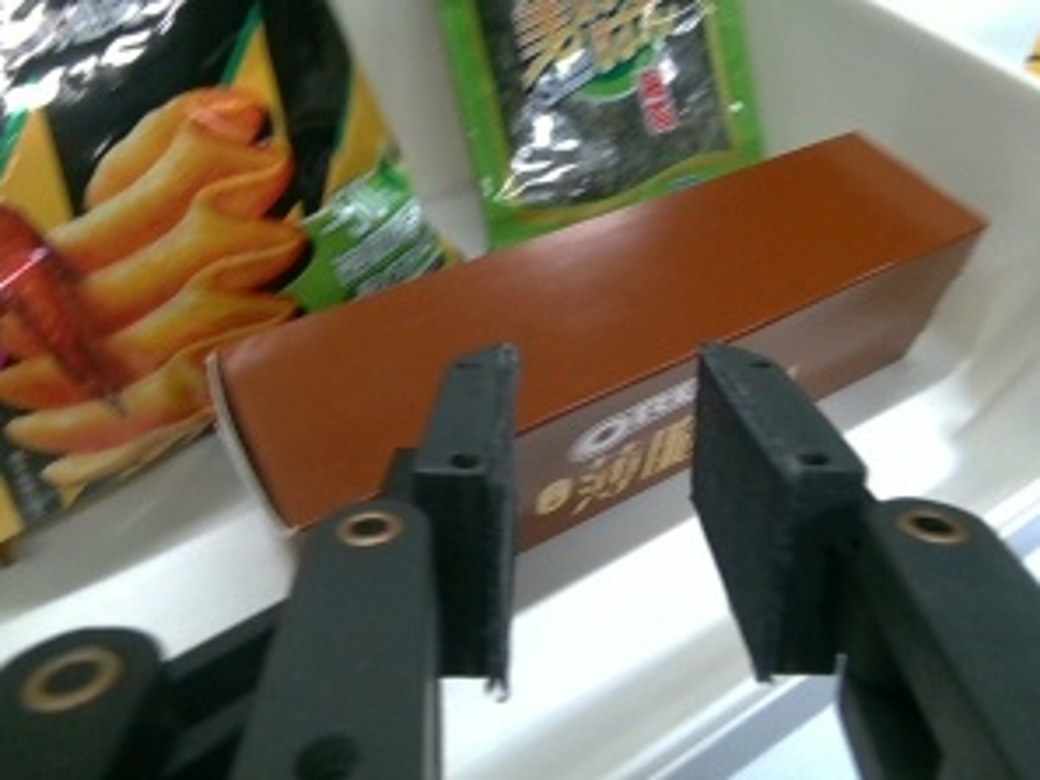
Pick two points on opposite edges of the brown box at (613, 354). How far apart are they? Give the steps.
True size ≈ 6.7 cm
Edges: (570, 227), (657, 482)
Size in pixels = √((657 − 570)² + (482 − 227)²) = 269 px
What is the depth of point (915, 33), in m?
0.211
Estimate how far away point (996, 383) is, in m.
0.204
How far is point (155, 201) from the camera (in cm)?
14.8
